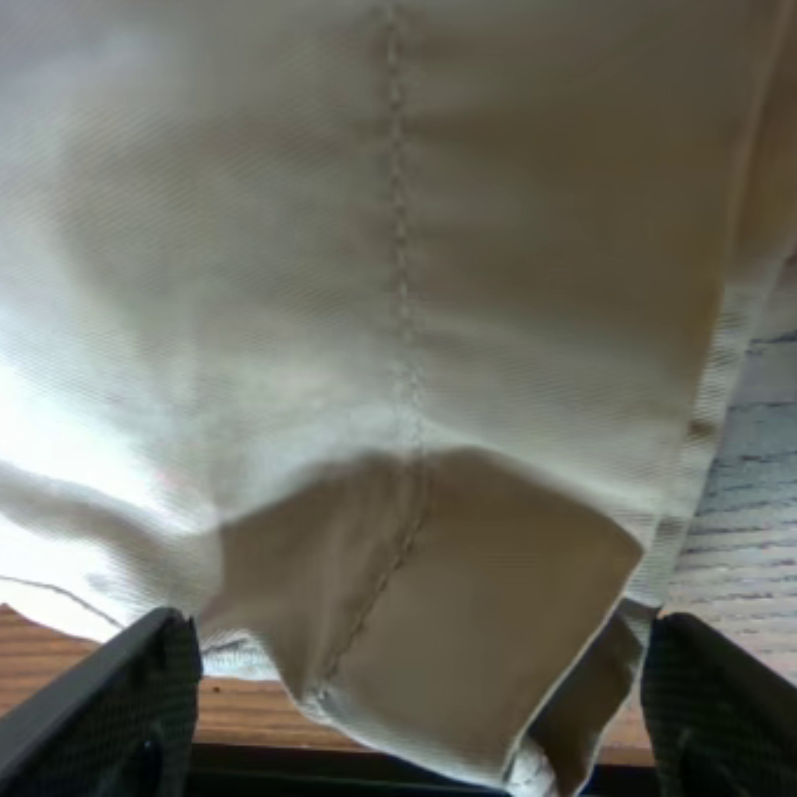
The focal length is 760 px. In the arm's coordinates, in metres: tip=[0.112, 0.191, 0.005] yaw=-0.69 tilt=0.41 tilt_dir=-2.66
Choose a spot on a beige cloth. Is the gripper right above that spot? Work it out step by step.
Beige cloth: pixel (225, 267)
Where the gripper would land: (416, 651)
Error right in the image ≈ -0.023 m
Error up in the image ≈ 0.045 m
Image right, in the arm's axes = (cos(yaw), sin(yaw)) = (cos(-0.69), sin(-0.69)) = (0.771, -0.637)
Image up, in the arm's axes = (-sin(yaw), cos(yaw)) = (0.637, 0.771)
Move = error right × image right + error up × image up = -0.023 × (0.771, -0.637) + 0.045 × (0.637, 0.771) = (0.011, 0.049) m
New position = tip + move = (0.112, 0.191) + (0.011, 0.049) = (0.123, 0.240) m
Length of the move = √(0.011² + 0.049²) = 0.050 m
Lined up (within 0.02 m)? 0.050 ≥ 0.02, so no
